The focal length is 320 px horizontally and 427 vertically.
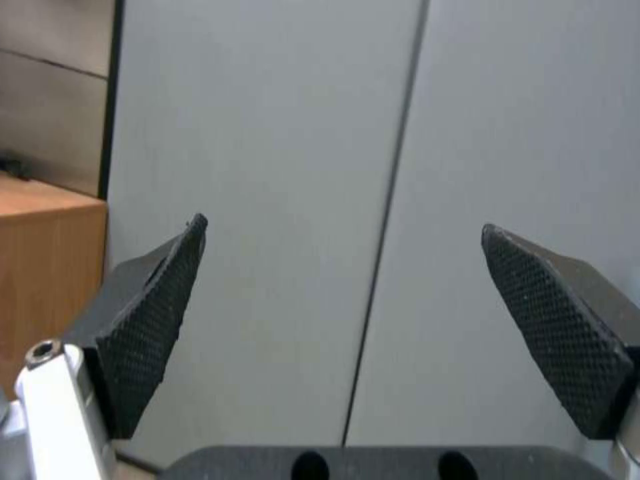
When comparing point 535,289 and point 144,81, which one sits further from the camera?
point 144,81

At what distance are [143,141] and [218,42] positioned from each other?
0.20 m

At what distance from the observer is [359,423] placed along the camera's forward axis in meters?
0.58

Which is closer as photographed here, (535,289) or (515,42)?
(535,289)

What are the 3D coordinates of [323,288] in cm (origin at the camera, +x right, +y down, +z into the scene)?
(0.4, 6.5, 57.5)

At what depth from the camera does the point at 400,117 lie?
1.739 ft

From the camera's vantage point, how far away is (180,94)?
0.60 meters

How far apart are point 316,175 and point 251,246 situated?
154 millimetres

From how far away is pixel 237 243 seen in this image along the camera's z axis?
23.59 inches

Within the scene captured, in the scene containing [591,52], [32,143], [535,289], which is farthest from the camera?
[32,143]

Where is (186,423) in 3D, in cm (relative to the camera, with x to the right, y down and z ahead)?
(-27.0, 27.7, 64.8)

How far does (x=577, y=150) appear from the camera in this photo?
49.2cm

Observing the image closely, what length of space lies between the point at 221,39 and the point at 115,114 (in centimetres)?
24.4

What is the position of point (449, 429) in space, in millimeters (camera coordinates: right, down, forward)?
(221, 247, 559)

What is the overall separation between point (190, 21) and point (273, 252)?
35.0 cm

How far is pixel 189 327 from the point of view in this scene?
630 mm

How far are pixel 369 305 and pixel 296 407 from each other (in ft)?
0.66

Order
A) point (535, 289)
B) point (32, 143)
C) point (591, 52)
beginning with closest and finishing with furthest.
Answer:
1. point (535, 289)
2. point (591, 52)
3. point (32, 143)

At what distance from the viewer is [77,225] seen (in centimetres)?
58.0

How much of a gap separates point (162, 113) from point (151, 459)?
528mm

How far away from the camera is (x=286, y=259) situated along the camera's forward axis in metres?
0.58

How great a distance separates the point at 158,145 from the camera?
61.6 centimetres
